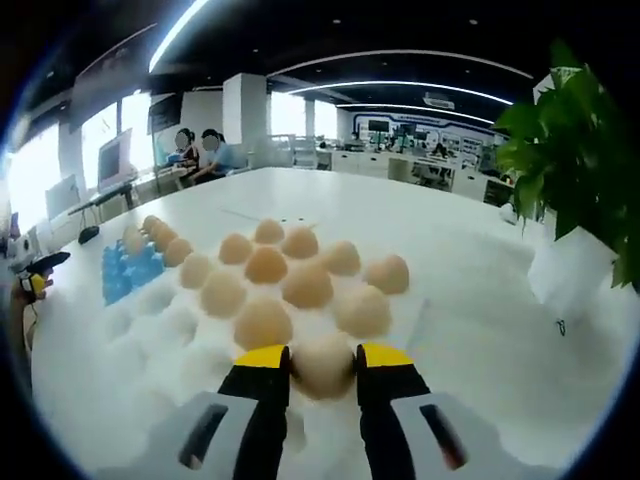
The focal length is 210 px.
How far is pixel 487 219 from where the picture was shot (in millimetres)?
472

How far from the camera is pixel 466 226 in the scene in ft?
1.355

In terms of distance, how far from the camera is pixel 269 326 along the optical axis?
0.126 m

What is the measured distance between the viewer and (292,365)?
0.102 metres

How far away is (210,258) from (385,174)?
8.179ft

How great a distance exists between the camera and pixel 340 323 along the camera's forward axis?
136 mm

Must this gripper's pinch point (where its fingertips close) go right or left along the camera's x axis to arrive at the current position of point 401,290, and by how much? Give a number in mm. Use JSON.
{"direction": "right", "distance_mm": 55}

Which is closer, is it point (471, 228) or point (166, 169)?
point (471, 228)

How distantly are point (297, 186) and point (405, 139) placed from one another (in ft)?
17.148

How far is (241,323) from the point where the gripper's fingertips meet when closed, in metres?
0.067

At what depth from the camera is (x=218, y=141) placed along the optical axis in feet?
6.528

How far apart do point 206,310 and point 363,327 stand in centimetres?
12.1

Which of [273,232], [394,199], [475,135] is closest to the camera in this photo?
[273,232]

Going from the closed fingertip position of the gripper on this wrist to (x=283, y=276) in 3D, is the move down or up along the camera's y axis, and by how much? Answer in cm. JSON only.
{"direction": "up", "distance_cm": 2.9}

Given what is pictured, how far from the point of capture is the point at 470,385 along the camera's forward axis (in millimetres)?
114

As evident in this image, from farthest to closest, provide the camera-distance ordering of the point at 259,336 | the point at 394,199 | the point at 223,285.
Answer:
1. the point at 394,199
2. the point at 223,285
3. the point at 259,336

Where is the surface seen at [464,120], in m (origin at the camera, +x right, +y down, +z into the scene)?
(4.097, -3.684, 4.253)

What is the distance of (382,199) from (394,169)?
2262 mm

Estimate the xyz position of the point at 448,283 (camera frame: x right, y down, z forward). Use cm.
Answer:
(16.2, 4.6, 23.6)

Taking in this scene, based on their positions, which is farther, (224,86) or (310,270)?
(224,86)

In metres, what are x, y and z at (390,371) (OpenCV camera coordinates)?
(0.030, 0.055, 0.079)

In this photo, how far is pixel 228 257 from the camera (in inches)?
8.26

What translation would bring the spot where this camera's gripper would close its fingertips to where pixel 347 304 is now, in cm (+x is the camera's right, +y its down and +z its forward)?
(0.5, -1.6, 1.2)

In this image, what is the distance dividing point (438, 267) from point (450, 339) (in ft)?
0.428

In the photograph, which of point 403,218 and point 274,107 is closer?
point 403,218

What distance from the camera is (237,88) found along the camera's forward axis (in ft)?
10.300

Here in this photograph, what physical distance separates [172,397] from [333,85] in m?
6.123
